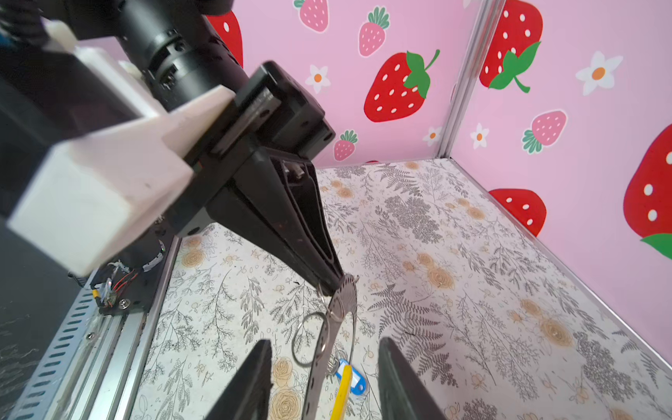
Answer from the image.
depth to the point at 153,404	31.2 cm
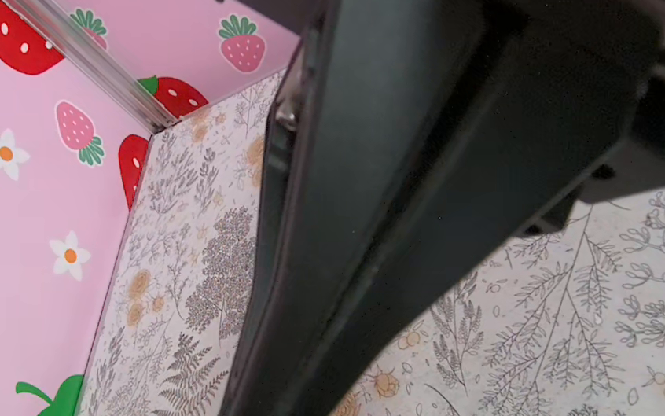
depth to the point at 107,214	72.8 cm
